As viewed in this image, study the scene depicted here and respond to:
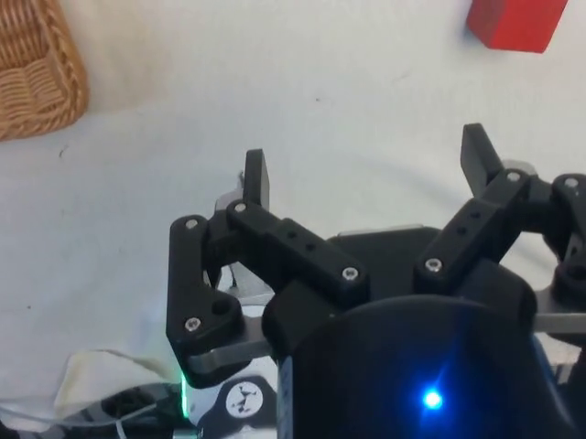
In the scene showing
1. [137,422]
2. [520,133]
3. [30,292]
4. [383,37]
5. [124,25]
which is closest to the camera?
[124,25]

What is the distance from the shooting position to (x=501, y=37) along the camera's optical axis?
16.45 inches

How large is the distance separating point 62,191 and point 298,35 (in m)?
0.256

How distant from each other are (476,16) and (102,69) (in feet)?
0.984

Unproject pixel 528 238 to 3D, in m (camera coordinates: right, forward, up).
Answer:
(0.268, 0.642, -0.010)

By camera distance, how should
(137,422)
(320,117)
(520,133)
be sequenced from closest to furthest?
1. (320,117)
2. (520,133)
3. (137,422)

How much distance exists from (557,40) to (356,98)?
0.584ft

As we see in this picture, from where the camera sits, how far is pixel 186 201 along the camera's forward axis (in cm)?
54.2

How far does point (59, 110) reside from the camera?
393mm

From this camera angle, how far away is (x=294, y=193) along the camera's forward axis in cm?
55.4

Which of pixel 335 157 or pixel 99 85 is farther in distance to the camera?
pixel 335 157

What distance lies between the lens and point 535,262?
2.197 ft

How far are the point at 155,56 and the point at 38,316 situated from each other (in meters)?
0.339

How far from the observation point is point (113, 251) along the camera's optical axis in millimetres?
572

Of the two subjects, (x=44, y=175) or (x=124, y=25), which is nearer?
(x=124, y=25)

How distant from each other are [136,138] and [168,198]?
0.231ft

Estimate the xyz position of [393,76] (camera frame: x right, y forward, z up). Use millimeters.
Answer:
(85, 484, 133)

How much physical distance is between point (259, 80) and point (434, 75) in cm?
15.3

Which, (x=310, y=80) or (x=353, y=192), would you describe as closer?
(x=310, y=80)

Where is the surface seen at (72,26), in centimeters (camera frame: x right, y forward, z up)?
(-16.7, 42.2, 15.3)

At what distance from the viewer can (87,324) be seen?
63.9 cm

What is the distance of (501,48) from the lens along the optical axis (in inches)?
16.70

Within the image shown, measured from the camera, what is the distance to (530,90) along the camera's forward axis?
51.3 centimetres
